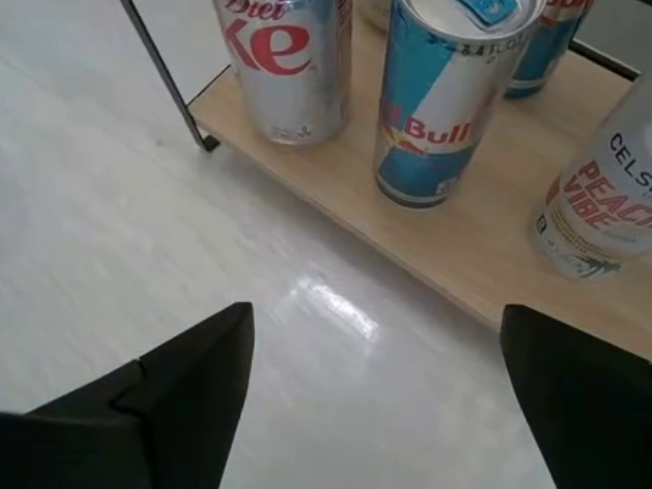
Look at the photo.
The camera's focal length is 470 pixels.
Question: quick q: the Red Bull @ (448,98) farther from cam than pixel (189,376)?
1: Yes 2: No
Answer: 1

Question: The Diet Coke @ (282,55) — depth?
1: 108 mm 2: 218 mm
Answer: 2

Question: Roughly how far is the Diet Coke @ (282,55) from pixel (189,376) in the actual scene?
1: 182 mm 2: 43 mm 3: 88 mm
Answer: 1

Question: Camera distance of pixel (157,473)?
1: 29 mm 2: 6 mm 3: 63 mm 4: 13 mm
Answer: 3

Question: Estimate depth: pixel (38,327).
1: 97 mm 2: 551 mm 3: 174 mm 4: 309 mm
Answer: 4

